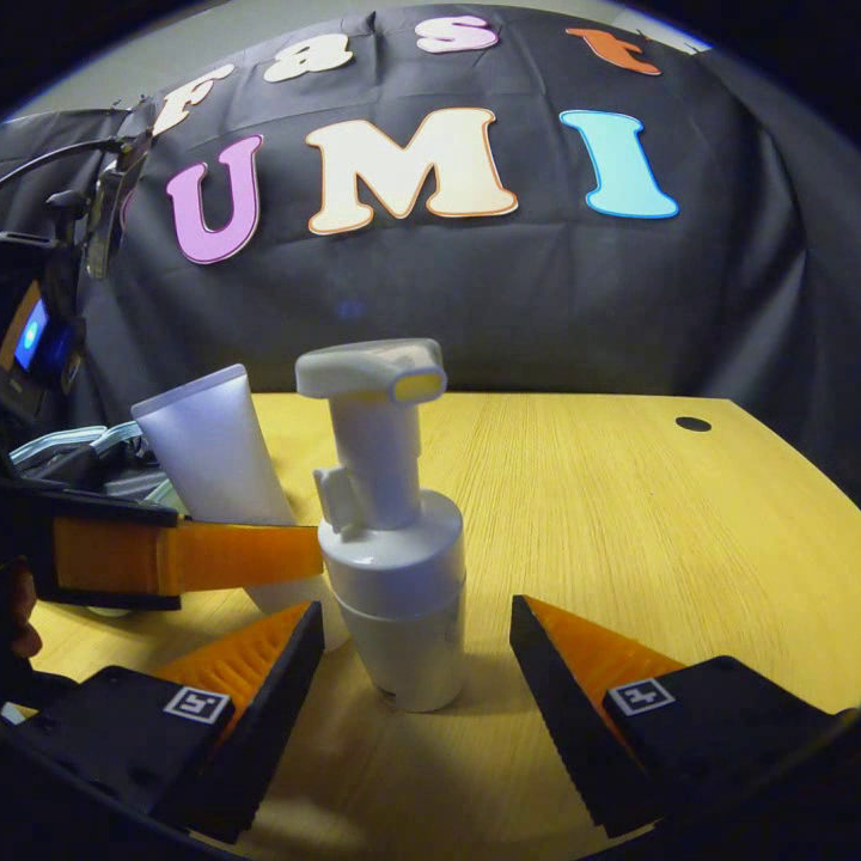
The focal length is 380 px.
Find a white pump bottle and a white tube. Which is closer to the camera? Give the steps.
White pump bottle: at (391, 530), depth: about 11.2 cm
White tube: at (200, 422), depth: about 14.9 cm
Depths: 11.2 < 14.9
Closer: white pump bottle
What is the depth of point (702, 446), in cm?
40.5
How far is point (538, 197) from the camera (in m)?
0.504
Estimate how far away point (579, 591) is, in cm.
23.4
